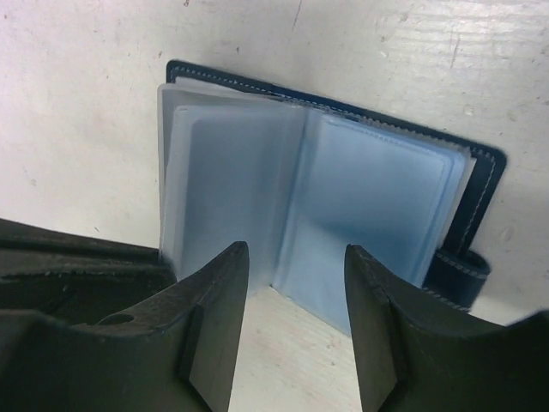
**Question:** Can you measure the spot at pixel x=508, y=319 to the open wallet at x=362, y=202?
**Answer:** 7.8 cm

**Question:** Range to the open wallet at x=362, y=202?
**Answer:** 16.1 cm

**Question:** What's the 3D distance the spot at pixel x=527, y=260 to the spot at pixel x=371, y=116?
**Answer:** 8.4 cm

